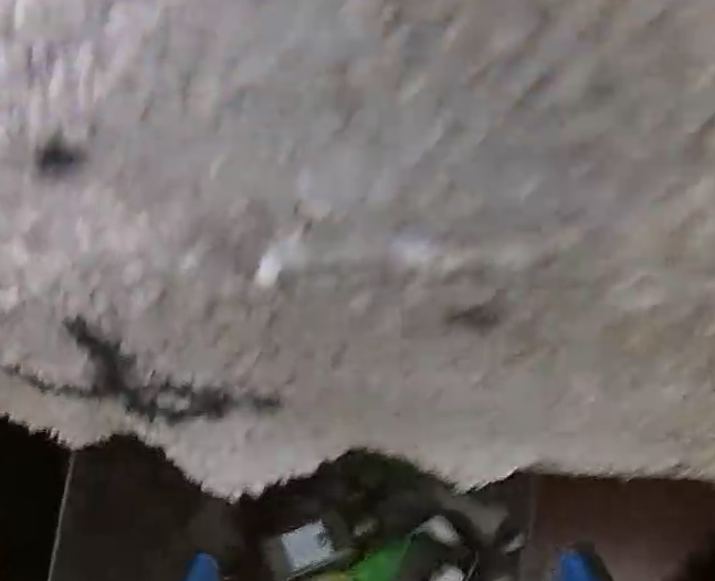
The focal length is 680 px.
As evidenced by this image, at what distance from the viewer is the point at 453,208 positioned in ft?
0.26

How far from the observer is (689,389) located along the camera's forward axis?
0.346 feet

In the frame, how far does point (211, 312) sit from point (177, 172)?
0.04m

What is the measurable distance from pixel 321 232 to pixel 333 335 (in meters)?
0.03

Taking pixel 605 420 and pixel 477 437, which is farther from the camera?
pixel 477 437

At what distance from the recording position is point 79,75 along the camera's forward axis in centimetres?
6.9

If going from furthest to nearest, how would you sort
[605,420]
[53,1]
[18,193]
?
[605,420], [18,193], [53,1]

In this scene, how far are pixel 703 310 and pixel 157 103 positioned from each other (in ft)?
0.24

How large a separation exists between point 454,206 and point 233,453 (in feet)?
0.36

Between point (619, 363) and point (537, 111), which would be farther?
point (619, 363)

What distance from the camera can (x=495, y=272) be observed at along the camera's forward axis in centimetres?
8.8

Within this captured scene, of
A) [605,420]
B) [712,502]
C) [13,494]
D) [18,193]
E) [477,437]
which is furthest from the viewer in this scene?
[13,494]

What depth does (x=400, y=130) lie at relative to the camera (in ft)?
0.23

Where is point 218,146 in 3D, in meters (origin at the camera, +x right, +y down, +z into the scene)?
(-0.016, -0.017, 0.076)

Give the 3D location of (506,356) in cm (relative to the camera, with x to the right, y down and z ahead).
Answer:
(2.4, 1.0, 10.8)

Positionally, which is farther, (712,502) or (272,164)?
(712,502)

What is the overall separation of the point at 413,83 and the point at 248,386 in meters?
0.09

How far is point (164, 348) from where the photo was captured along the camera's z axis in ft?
0.41

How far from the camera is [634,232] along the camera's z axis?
2.96 inches

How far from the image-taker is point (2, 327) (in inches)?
5.26

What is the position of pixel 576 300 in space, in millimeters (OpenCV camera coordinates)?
(30, 1, 90)

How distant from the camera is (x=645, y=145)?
0.06 meters

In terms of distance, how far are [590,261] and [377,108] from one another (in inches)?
1.33
